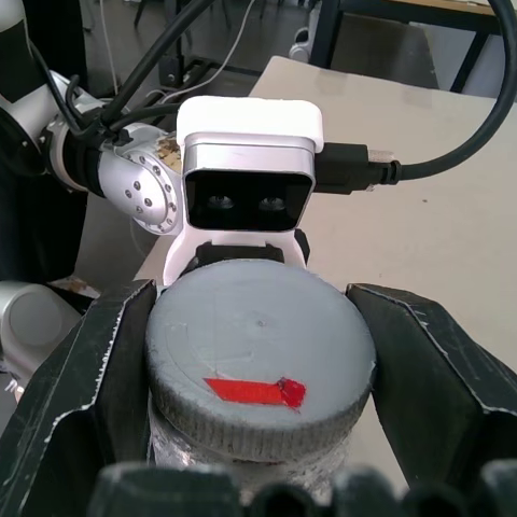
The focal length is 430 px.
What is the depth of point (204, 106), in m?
0.134
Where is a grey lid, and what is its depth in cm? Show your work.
Position in the image: (241, 320)
Endpoints: (148, 360), (374, 360)
Span in pixels = 374 − 148 = 226 px
Real span ≈ 4.3 cm
Depth = focal length × real span ÷ span in pixels = 430 × 4.3 ÷ 226 = 8.2 cm
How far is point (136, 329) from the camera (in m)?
0.081
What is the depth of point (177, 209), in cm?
25.4
